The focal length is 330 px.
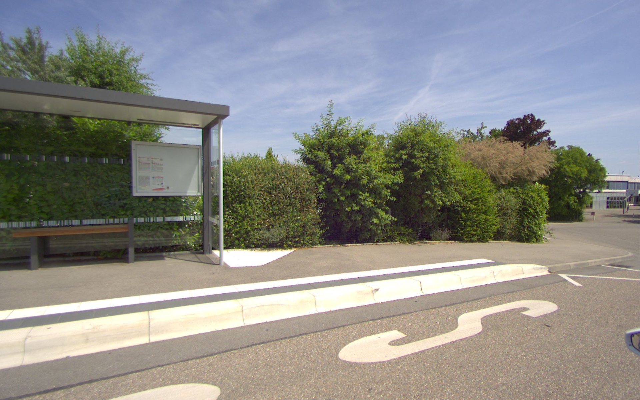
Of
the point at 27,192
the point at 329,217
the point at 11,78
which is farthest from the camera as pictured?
the point at 329,217

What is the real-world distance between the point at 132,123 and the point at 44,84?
10.8 ft

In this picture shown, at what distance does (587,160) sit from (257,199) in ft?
153

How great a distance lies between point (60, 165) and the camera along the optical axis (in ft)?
18.3

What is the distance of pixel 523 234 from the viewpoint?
12862 millimetres

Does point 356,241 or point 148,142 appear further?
point 356,241

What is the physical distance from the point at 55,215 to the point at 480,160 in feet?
43.9

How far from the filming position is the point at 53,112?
5477 millimetres

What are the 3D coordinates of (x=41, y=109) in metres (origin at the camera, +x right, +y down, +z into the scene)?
(-4.70, -1.48, 5.48)

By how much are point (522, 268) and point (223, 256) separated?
20.4ft

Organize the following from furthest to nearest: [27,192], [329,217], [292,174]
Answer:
[329,217]
[292,174]
[27,192]

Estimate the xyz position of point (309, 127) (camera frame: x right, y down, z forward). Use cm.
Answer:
(-38, -219, 998)

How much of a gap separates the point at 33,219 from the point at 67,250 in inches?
28.1

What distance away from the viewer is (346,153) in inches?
343

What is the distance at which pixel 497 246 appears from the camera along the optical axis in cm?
985

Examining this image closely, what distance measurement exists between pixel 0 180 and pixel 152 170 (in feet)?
7.17

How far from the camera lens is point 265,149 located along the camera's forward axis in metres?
22.2

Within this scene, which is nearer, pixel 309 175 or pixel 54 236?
pixel 54 236

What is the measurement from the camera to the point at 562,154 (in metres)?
38.6

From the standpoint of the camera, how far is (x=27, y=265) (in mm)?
5062

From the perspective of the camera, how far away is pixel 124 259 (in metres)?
5.70

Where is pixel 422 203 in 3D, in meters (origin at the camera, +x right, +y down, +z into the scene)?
(3.00, 0.04, 9.80)
